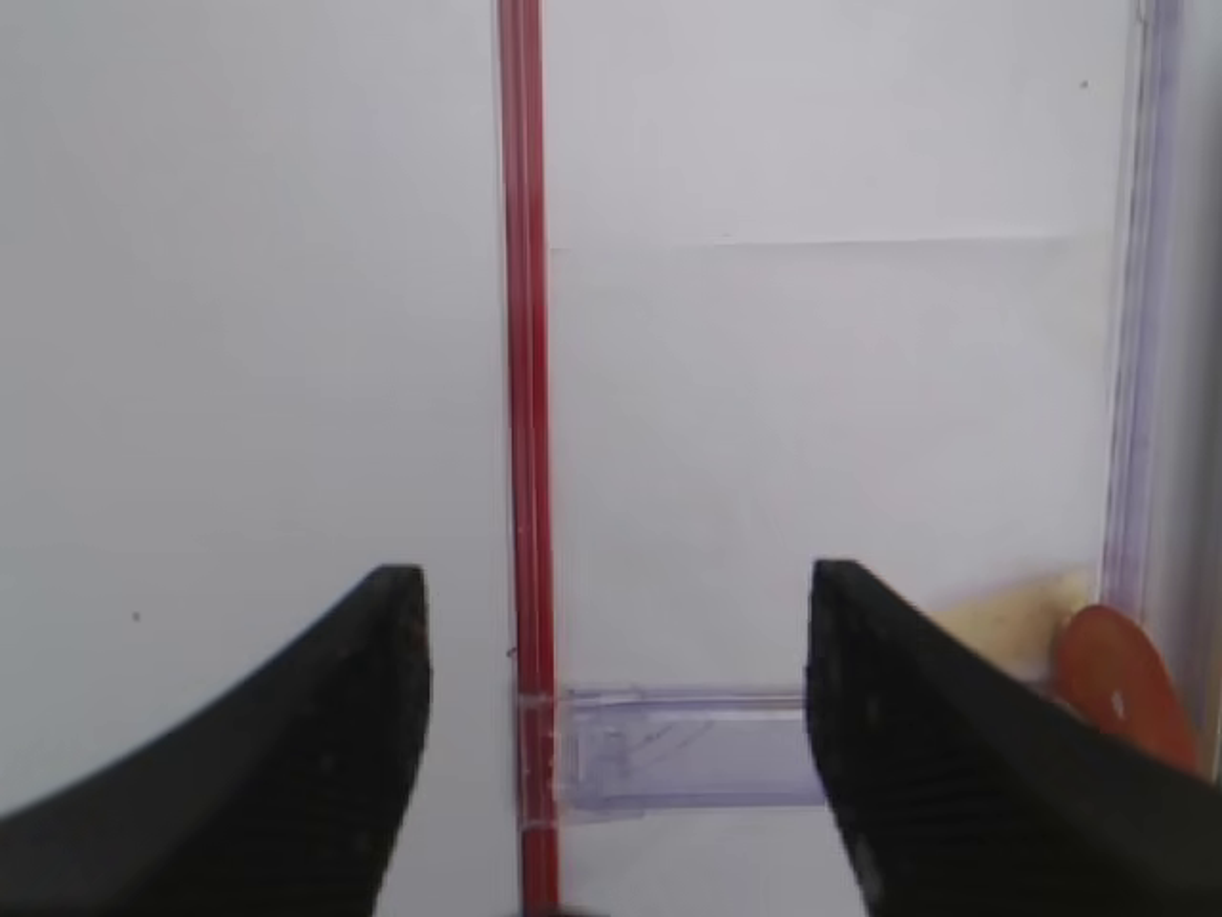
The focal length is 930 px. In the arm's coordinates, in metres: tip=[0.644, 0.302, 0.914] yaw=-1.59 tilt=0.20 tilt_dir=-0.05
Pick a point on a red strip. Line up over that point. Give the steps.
Red strip: at (531, 363)
Spot straight below the gripper: (608, 430)
Error right in the picture ≈ -0.020 m
Error up in the picture ≈ 0.019 m
Picture right, in the arm's axes = (cos(yaw), sin(yaw)) = (cos(-1.59), sin(-1.59)) = (-0.019, -1.000)
Picture up, in the arm's axes = (-sin(yaw), cos(yaw)) = (1.000, -0.019)
Move = error right · picture right + error up · picture up = -0.020 · (-0.019, -1.000) + 0.019 · (1.000, -0.019) = (0.019, 0.020) m
Goal = tip + move = (0.644, 0.302) + (0.019, 0.020) = (0.663, 0.322) m
Length of the move = √(0.019² + 0.020²) = 0.028 m
Lined up before moving (within 0.02 m)? 0.028 ≥ 0.02, so no
